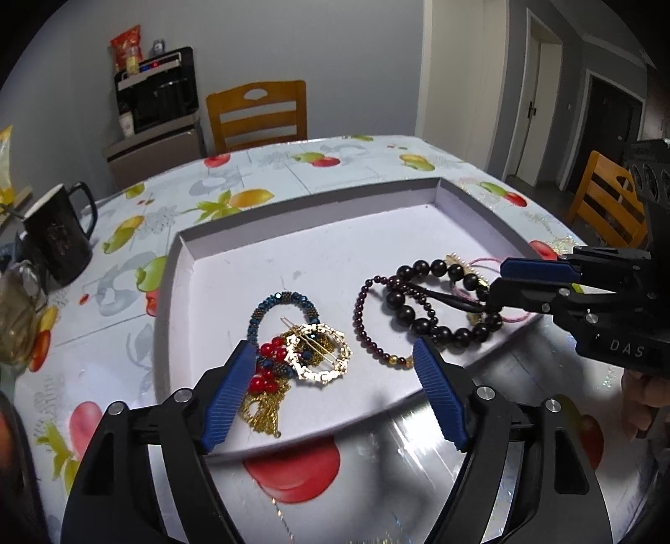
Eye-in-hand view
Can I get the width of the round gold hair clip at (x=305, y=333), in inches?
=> About 1.6 inches
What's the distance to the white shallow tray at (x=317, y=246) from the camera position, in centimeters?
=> About 23.4 centimeters
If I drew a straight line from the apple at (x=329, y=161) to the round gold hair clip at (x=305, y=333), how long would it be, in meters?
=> About 0.337 meters
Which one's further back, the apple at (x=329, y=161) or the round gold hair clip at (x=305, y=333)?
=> The apple
